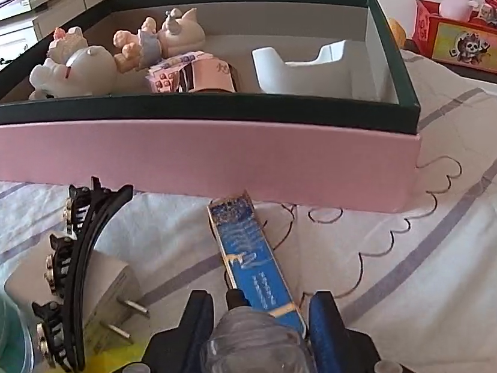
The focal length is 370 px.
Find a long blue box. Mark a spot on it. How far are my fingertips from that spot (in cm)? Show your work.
Where the fingertips would meet: at (261, 312), depth ≈ 12.9 cm
Long blue box: at (254, 262), depth ≈ 14.4 cm
Ahead = object depth - fingertip depth = 14.4 - 12.9 = 1.5 cm
Right of the fingertips ≈ -0.3 cm
Down from the fingertips ≈ -1.6 cm
Straight-line distance = √(ahead² + right² + down²) = √(1.5² + (-0.3)² + (-1.6)²) = 2.2 cm
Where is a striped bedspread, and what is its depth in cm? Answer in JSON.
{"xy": [476, 220], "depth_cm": 16.5}
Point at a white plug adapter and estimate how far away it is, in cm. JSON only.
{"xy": [98, 286], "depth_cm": 13.1}
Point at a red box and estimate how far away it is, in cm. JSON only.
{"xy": [464, 36], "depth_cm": 93.5}
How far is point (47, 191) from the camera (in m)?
0.200
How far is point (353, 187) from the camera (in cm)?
16.8
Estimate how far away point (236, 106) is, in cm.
15.1
